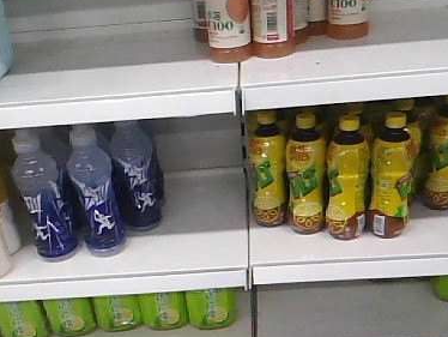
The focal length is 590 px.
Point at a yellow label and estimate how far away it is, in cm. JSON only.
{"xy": [392, 160], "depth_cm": 92.1}
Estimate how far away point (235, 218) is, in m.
0.985
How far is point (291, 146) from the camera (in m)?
0.966
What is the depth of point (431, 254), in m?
0.951
